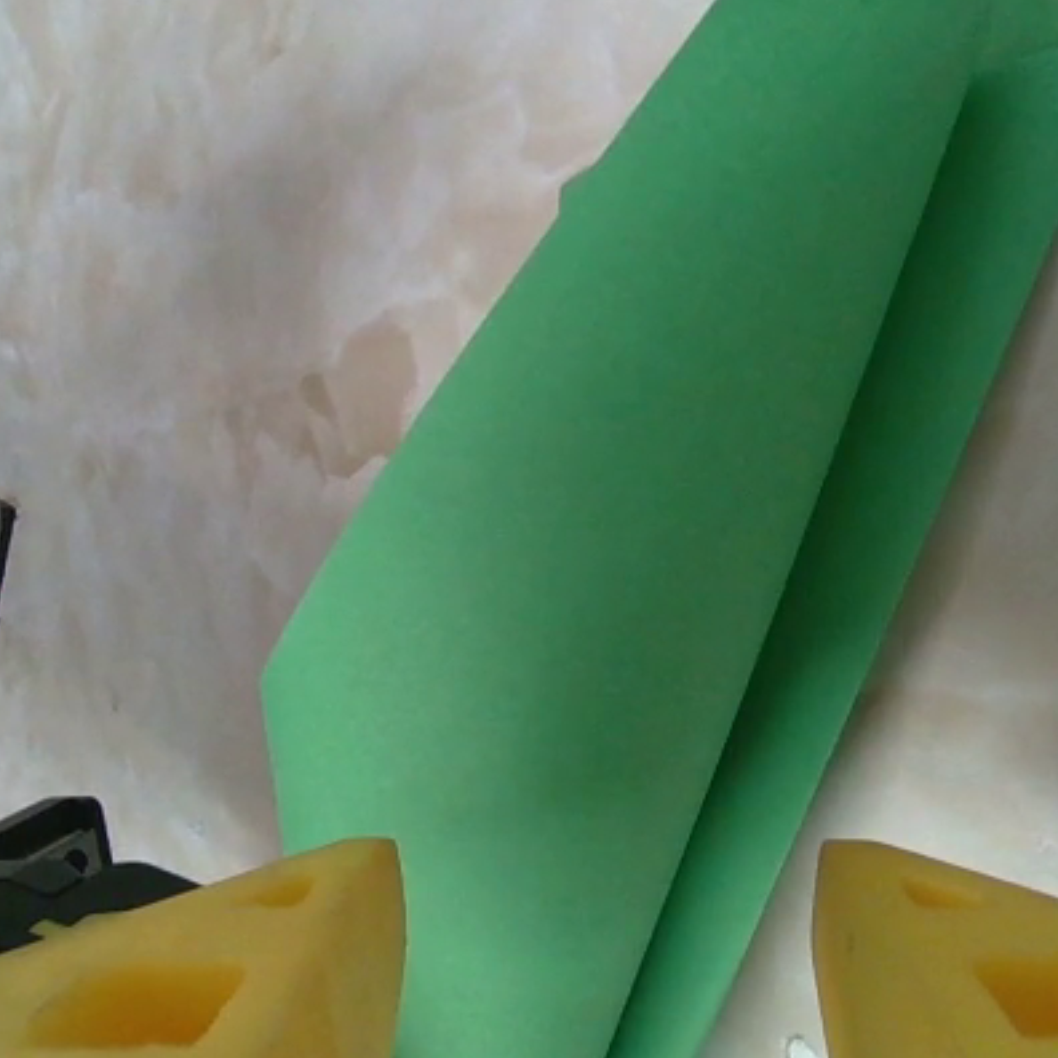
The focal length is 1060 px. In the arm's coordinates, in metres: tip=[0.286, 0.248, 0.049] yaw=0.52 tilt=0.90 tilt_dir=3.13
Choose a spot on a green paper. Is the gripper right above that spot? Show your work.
Green paper: pixel (570, 666)
Spot straight below the gripper: (858, 797)
Error right in the picture ≈ -0.010 m
Error up in the picture ≈ 0.018 m
Picture right, in the arm's axes = (cos(yaw), sin(yaw)) = (cos(0.52), sin(0.52)) = (0.868, 0.497)
Picture up, in the arm's axes = (-sin(yaw), cos(yaw)) = (-0.497, 0.868)
Move = error right · picture right + error up · picture up = -0.010 · (0.868, 0.497) + 0.018 · (-0.497, 0.868) = (-0.018, 0.011) m
Goal = tip + move = (0.286, 0.248) + (-0.018, 0.011) = (0.268, 0.259) m
Distance to move = √((-0.018)² + 0.011²) = 0.021 m
Lined up (within 0.02 m)? 0.021 ≥ 0.02, so no
